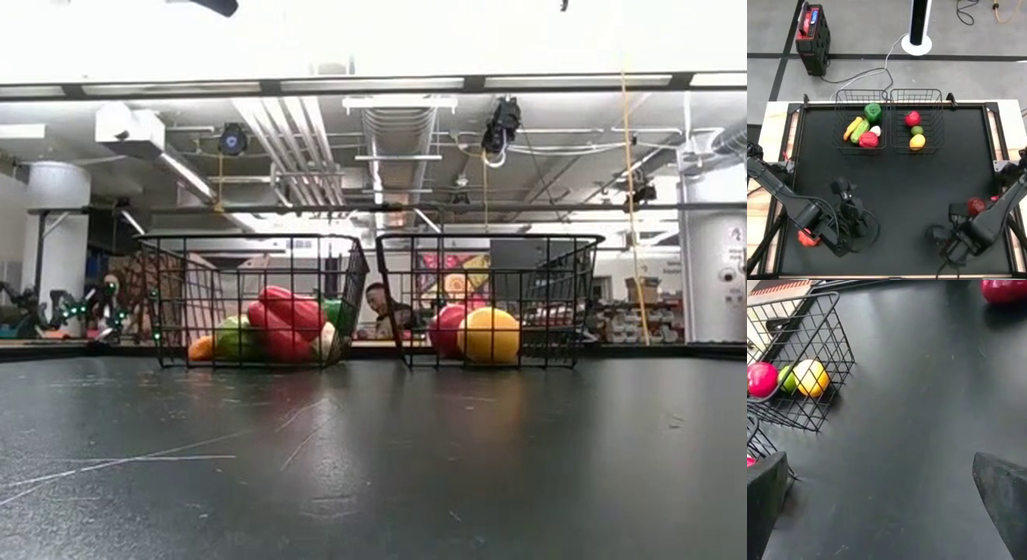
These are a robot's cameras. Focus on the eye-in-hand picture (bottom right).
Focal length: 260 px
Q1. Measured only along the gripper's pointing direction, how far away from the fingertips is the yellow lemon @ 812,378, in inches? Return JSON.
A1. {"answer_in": 13.1}

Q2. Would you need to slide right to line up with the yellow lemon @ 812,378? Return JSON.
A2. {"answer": false}

